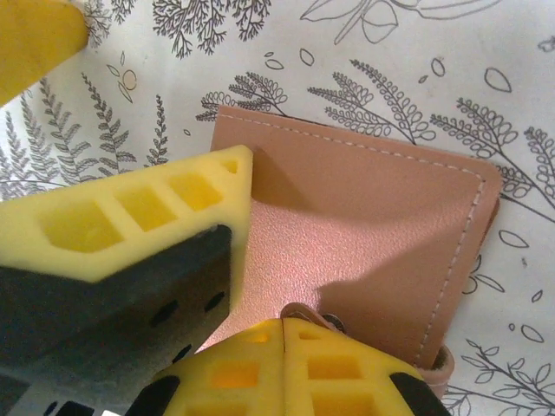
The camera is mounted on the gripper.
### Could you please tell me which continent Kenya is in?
Kenya is in Africa.

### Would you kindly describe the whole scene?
A pinkish-brown, leather-like wallet lies on a white surface decorated with dark line drawings of leaves and sprigs. Yellow gripper parts with hollow openings and dark sections reach in from the left and bottom. Another yellow part is visible in the top left corner, and shadows fall across the wallet.

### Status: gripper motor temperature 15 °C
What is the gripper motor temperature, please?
The gripper motor temperature is 15 °C.

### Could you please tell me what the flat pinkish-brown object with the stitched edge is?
It looks like a wallet.

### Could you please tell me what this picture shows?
It shows a pinkish-brown wallet with pale stitching lying on a white surface with botanical line drawings, with yellow and black gripper parts in front of it.

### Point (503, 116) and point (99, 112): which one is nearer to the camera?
Between point (503, 116) and point (99, 112), the one more in the foreground is point (503, 116).

